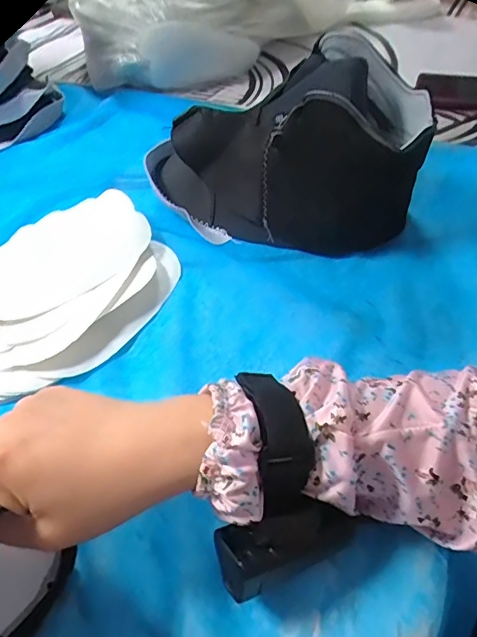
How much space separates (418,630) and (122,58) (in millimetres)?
707

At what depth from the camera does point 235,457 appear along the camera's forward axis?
229 millimetres

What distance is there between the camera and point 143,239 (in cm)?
45.2

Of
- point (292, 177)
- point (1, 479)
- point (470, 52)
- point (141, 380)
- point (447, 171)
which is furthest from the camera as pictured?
point (470, 52)

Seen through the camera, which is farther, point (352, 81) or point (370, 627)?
point (352, 81)

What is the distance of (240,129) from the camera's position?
45.3cm

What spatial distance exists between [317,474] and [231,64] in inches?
23.88

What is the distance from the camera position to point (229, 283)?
43.5 centimetres

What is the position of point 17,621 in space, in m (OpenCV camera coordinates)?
(-0.119, 0.163, 0.266)

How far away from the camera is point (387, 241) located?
17.40 inches

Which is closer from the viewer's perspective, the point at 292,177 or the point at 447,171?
the point at 292,177

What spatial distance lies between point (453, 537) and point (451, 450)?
56mm

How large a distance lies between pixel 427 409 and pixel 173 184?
34.9 cm

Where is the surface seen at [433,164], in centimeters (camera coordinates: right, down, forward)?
(19.3, -15.3, 48.8)

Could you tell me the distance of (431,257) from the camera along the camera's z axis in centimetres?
43.4

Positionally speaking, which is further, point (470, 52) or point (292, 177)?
point (470, 52)

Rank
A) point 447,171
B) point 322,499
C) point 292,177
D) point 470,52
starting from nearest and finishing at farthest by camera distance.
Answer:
point 322,499 < point 292,177 < point 447,171 < point 470,52

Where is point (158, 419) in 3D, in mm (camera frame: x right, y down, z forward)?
(-39, 50, 242)

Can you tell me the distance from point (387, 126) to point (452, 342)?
0.675 ft

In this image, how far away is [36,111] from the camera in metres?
0.641

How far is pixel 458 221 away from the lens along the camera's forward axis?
17.83 inches

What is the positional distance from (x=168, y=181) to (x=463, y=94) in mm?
328

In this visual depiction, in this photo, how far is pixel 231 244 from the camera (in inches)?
18.60
